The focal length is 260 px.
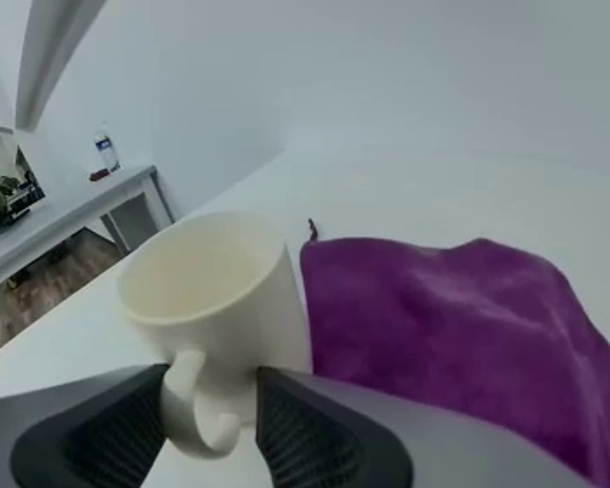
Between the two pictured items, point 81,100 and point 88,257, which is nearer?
point 81,100

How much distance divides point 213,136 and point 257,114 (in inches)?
6.12

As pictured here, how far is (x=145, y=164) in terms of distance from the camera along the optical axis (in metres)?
0.807

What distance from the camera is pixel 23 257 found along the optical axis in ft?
1.541

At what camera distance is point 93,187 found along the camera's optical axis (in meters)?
0.779

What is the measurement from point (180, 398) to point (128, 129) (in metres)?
0.994

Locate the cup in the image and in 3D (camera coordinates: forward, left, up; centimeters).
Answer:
(210, 288), at (12.1, 4.5, -2.2)

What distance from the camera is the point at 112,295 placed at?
8.76 inches

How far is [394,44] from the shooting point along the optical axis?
0.332 meters

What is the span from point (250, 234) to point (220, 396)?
73 millimetres

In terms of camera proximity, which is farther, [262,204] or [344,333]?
[262,204]

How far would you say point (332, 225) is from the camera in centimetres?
27.6

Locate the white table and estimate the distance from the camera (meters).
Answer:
(436,192), 0.299 meters

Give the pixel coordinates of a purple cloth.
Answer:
(473, 340)

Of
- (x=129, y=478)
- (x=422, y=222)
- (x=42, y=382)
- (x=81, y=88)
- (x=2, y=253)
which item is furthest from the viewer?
(x=81, y=88)

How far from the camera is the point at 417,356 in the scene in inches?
5.63

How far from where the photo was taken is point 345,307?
0.582 feet

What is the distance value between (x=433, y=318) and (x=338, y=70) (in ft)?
1.282

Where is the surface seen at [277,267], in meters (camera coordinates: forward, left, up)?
(0.100, 0.010, -0.009)

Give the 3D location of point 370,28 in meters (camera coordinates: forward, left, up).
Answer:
(0.331, -0.115, 0.303)
